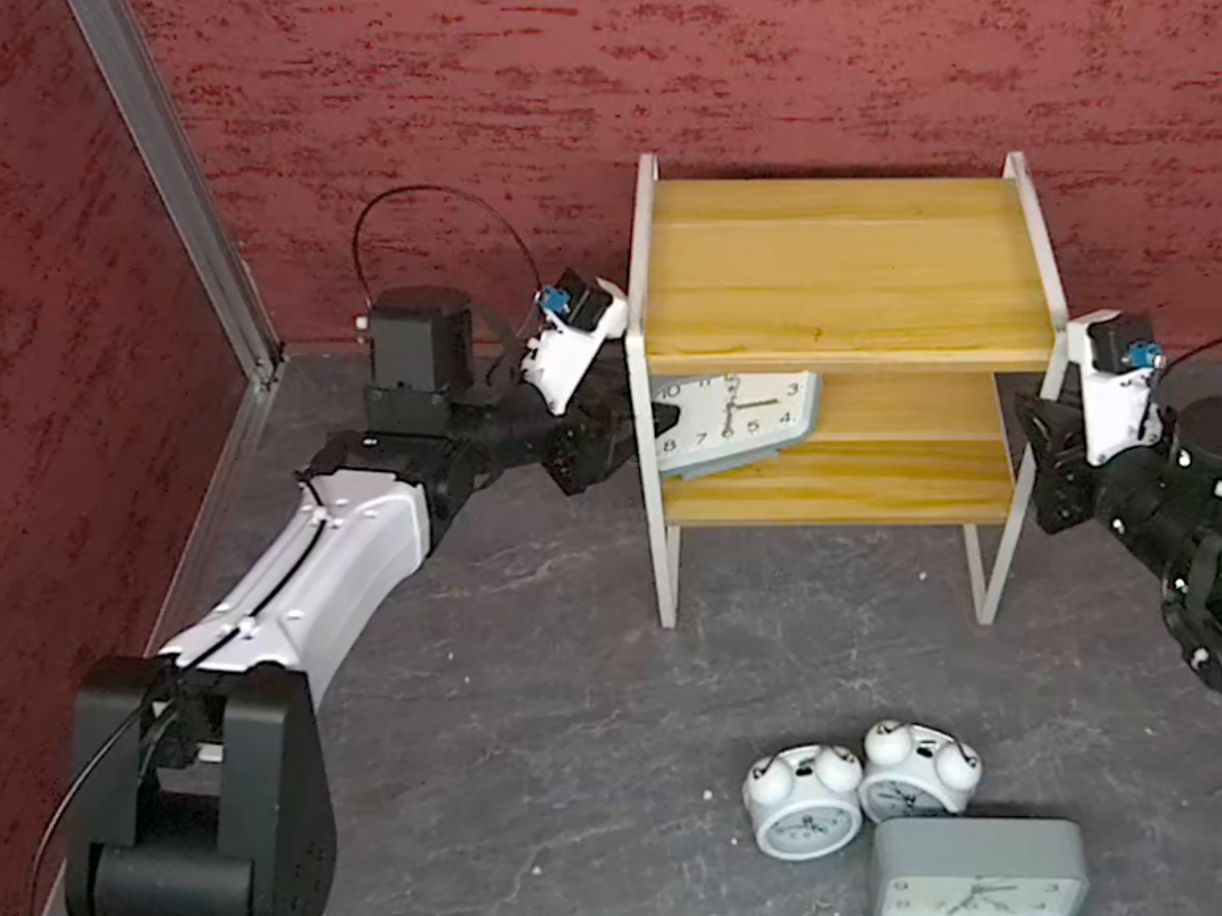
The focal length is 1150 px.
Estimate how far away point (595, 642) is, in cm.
101.5
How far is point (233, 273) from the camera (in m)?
1.16
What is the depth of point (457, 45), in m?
0.99
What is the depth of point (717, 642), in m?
1.02
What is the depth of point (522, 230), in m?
1.15
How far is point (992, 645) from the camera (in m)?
1.01
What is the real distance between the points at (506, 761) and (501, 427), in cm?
32.6
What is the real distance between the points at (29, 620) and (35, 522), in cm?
7.6
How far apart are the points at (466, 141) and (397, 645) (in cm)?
46.4
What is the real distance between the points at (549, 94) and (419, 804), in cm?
61.5
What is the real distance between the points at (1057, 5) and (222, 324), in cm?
87.8
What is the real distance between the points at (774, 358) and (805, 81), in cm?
36.4
